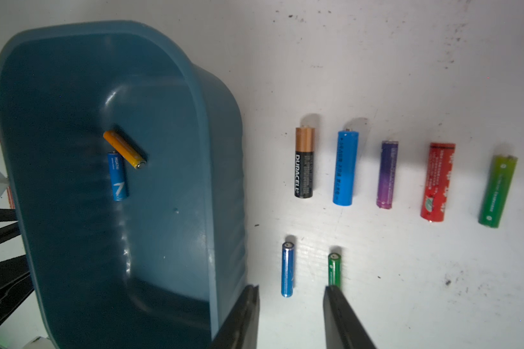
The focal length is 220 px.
### Looking at this frame, how far are the fingertips from the thin blue battery near <287, 269>?
A: 40 cm B: 14 cm C: 8 cm D: 24 cm
C

### Please identify which of the yellow-orange battery near <124, 149> and the thin green battery near <334, 269> is closest to the gripper fingertips.
A: the thin green battery B: the yellow-orange battery
A

### how far left-right is the short blue battery near <117, 176> relative to the hand
A: left: 16 cm B: right: 16 cm
A

### Quick check: fingertips to the short blue battery near <117, 176>, along the approach axis, how far?
A: 4 cm B: 12 cm C: 6 cm D: 2 cm
B

